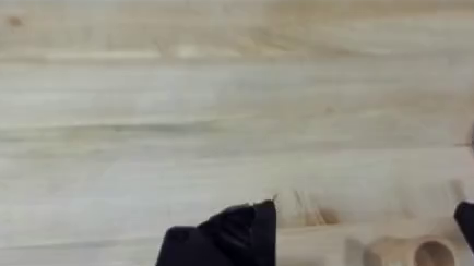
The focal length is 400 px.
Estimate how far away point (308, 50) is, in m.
0.524
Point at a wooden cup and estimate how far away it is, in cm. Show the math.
Location: (412, 265)
Edges: (364, 264), (459, 264)
Size in the image = 459 − 364 = 95 px
Real size ≈ 10.0 cm
Distance = focal length × real size ÷ size in the image = 400 × 10.0 ÷ 95 = 42.1 cm
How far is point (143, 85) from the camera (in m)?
0.487
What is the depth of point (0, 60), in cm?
47.8
